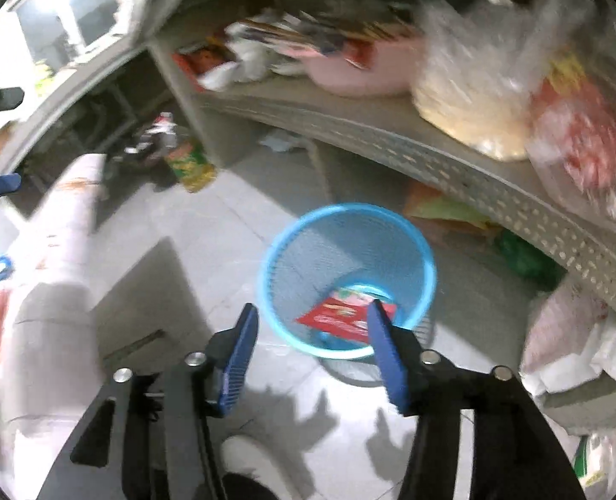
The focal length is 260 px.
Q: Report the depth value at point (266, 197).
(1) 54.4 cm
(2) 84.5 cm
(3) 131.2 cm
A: (2) 84.5 cm
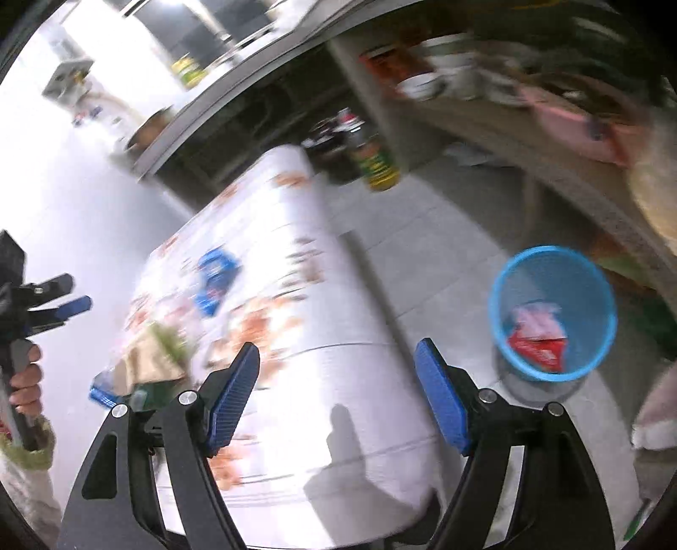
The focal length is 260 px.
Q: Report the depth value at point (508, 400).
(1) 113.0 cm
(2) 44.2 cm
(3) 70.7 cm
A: (2) 44.2 cm
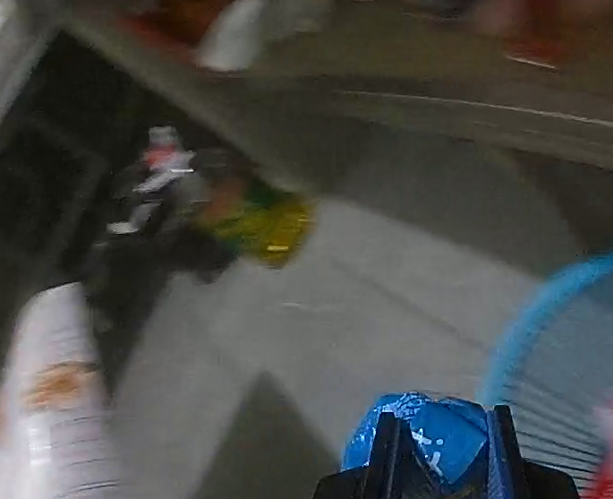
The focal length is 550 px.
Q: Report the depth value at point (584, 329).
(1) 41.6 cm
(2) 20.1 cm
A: (1) 41.6 cm
